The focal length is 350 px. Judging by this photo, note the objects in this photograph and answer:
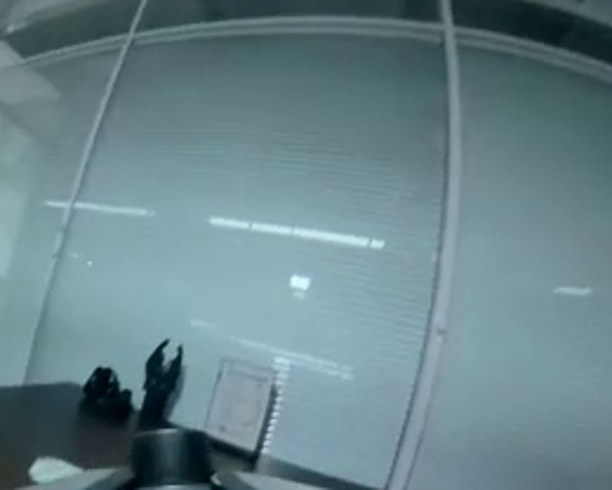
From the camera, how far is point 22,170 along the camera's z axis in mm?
1260

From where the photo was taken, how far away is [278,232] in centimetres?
111.2

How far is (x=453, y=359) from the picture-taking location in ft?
3.239

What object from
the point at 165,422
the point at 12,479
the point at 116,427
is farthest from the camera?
the point at 165,422

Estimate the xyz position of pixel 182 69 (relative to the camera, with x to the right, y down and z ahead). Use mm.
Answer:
(-451, -725, 1333)

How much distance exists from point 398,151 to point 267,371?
777 mm

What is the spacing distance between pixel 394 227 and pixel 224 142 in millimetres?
618

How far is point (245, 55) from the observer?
4.354 feet

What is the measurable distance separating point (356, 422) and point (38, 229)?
1.357 m

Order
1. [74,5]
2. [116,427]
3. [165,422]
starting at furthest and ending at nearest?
[74,5]
[165,422]
[116,427]

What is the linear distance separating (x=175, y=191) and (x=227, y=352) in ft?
1.888

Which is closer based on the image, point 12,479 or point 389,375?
point 12,479

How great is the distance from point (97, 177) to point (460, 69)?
1.378 meters

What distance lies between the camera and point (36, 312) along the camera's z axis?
105.0 centimetres

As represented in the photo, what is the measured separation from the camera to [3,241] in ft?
3.782

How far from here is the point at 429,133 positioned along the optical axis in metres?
1.191

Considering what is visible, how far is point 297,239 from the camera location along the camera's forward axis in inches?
43.39

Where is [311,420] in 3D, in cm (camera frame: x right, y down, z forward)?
(3.9, 48.1, 94.5)

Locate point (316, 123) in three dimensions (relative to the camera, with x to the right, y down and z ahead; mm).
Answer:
(47, -401, 1217)

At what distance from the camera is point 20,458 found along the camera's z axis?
0.387 meters

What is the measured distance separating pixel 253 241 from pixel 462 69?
952mm

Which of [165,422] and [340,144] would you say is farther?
[340,144]

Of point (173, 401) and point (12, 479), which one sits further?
point (173, 401)
